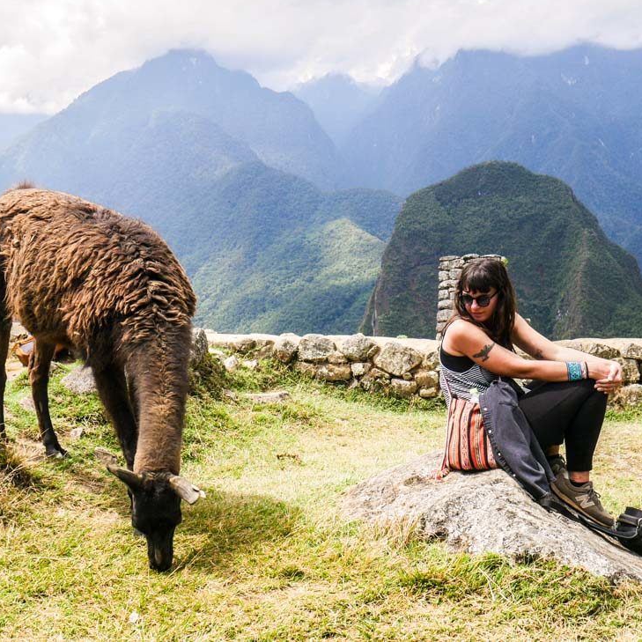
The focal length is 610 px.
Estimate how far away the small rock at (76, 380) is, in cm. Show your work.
Edges: (61, 381), (94, 381)
Real span: about 33.2 cm
Span in pixels = 94 - 61 = 33 px
Distance = focal length * real span / span in pixels = 610 * 33.2 / 33 = 613.7 cm
